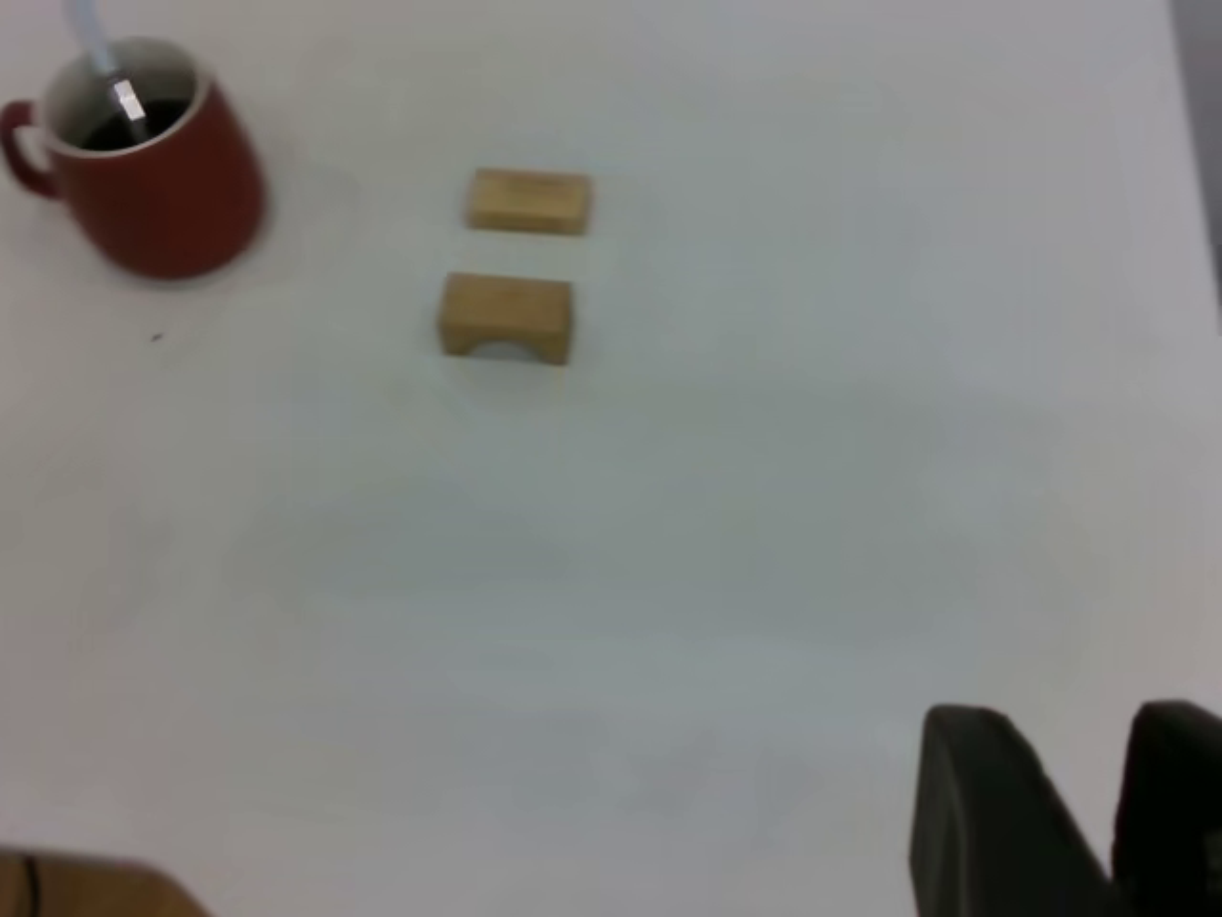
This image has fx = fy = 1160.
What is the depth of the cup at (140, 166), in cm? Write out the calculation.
Actual size ≈ 8.6 cm
Opposite edges: (69, 206), (234, 115)
Size in pixels = sqrt((234 - 69)^2 + (206 - 115)^2) = 188 px
Distance from the camera = focal length * actual size / size in pixels = 1160 * 8.6 / 188 = 53.1 cm
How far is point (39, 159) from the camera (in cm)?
59.9
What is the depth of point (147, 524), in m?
0.512
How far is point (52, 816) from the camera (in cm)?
45.0
